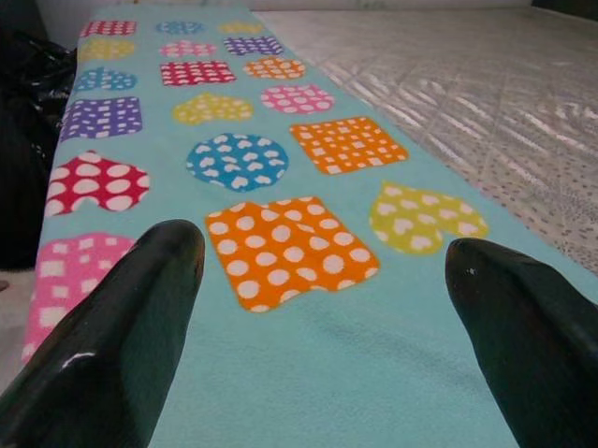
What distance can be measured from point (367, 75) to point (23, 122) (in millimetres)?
692

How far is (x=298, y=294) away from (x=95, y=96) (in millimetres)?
525

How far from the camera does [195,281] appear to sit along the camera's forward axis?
97 millimetres

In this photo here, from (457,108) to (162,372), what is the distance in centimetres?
72.2

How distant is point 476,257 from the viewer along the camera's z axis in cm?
8.8

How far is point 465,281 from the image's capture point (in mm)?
93

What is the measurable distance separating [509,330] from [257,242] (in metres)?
0.309

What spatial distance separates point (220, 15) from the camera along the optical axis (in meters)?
1.124

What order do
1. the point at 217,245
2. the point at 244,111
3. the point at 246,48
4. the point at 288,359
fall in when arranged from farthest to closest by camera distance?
the point at 246,48 > the point at 244,111 > the point at 217,245 > the point at 288,359

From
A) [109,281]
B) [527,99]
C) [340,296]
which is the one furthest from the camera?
[527,99]

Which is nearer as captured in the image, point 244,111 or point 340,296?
point 340,296

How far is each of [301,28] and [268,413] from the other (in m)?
1.099

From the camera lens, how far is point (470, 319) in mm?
91

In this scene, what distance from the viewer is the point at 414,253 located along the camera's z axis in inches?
14.58

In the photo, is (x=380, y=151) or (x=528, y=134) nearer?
(x=380, y=151)

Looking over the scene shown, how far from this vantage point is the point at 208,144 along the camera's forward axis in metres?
0.522

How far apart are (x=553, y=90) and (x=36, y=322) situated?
3.119 ft

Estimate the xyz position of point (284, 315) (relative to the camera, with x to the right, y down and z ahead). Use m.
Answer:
(-0.012, 0.073, 0.306)

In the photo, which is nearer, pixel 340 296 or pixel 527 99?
pixel 340 296

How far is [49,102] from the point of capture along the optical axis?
2.553 feet

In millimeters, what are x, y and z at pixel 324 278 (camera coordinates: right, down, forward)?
(22, 48, 339)

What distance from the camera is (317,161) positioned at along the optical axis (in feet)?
1.642

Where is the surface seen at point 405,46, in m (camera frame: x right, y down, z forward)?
(0.281, -0.468, 0.998)
